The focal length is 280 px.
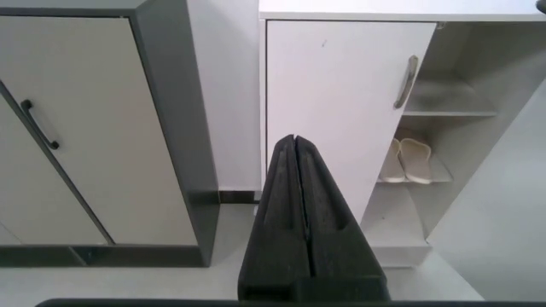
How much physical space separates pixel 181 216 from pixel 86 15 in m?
0.51

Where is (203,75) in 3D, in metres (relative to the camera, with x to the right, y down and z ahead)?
(-0.197, -0.243, 0.826)

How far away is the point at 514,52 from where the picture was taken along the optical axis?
1.976ft

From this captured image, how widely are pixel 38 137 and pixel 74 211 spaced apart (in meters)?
0.26

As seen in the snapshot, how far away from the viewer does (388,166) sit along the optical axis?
0.82 m

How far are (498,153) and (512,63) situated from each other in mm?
197

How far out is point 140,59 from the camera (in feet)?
1.54

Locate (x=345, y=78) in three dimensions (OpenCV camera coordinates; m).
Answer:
(0.136, -0.142, 0.502)

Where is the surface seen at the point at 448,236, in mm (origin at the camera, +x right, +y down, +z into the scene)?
(527, 232, 824)

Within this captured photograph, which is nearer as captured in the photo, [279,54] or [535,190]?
[279,54]

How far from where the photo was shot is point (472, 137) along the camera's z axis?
2.382 ft

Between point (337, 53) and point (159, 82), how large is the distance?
12.81 inches

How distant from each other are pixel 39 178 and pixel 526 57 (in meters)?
1.12

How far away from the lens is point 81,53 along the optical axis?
467mm

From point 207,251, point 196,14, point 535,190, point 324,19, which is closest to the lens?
point 324,19

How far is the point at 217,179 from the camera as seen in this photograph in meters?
1.12

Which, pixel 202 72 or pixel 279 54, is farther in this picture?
pixel 202 72

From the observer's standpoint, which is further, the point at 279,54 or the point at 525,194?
the point at 525,194

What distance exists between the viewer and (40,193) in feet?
2.36

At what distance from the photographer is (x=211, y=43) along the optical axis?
0.77m

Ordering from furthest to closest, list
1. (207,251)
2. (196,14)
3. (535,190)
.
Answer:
(207,251) → (196,14) → (535,190)

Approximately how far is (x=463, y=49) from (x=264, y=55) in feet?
2.08

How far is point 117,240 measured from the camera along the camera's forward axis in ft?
2.84
